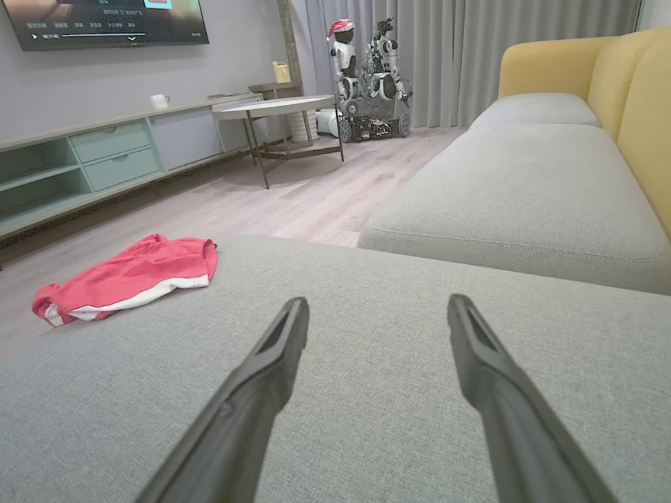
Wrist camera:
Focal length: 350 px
For my depth test, please say which of the spot at pixel (335, 355) and the spot at pixel (302, 115) is the farther object.
the spot at pixel (302, 115)
Which is nearer in depth, the spot at pixel (384, 441) or the spot at pixel (417, 79)?
the spot at pixel (384, 441)
Can you tell how far the spot at pixel (75, 75) is from the camera (metres)? Round it.
roughly 2.1 m
Along the viewing direction, how far away is the spot at pixel (337, 25) (metres)? Round it.
roughly 3.5 m
